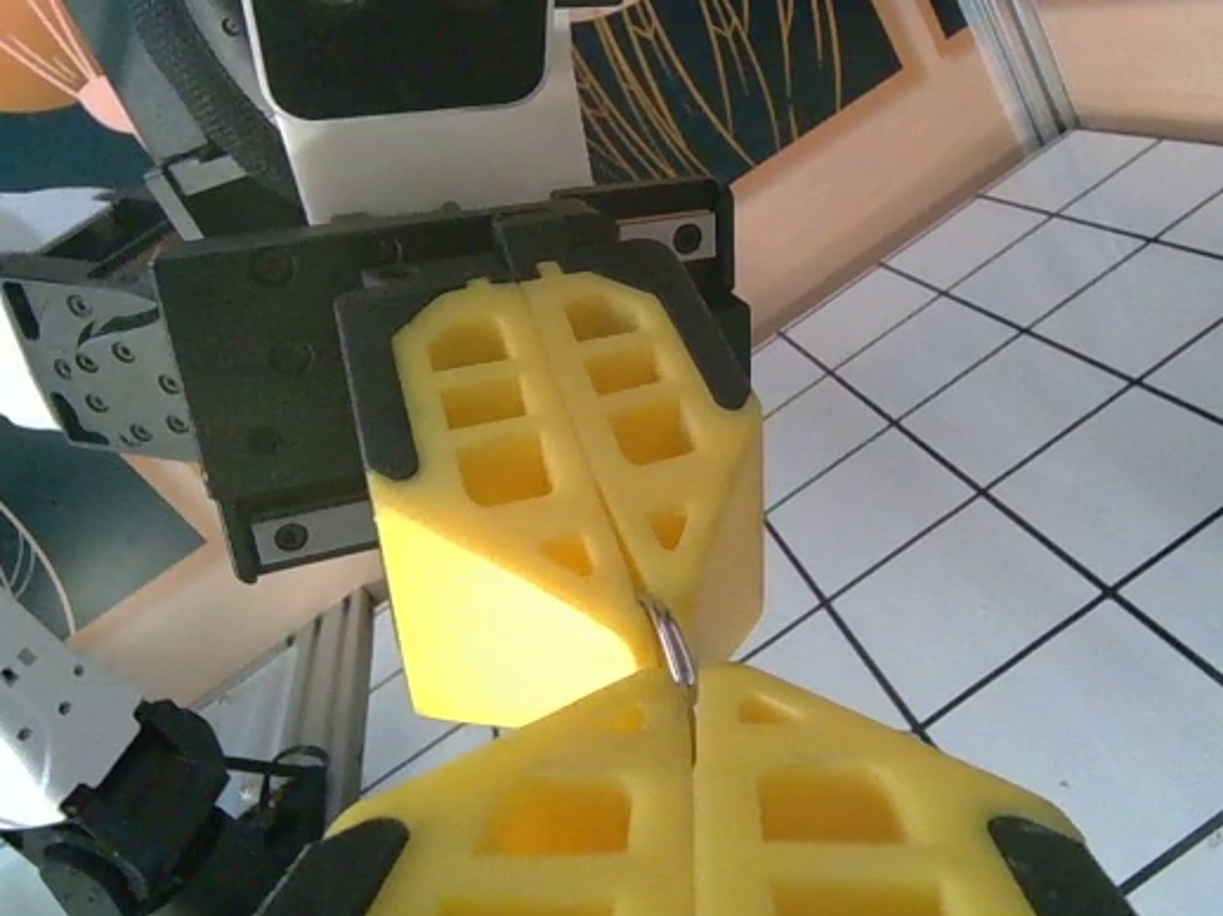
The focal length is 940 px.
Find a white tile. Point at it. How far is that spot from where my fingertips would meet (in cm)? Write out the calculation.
Where the fingertips would meet: at (695, 719), depth ≈ 9.3 cm
White tile: at (1108, 725), depth ≈ 34.8 cm
Forward = object depth − fingertip depth = 34.8 − 9.3 = 25.5 cm
Right of the fingertips ≈ 16.1 cm
Down from the fingertips ≈ 9.7 cm
Distance = √(forward² + right² + down²) = √(25.5² + 16.1² + 9.7²) = 31.7 cm
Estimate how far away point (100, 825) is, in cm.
43.0
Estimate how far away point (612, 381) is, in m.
0.128
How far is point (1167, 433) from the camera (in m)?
0.449
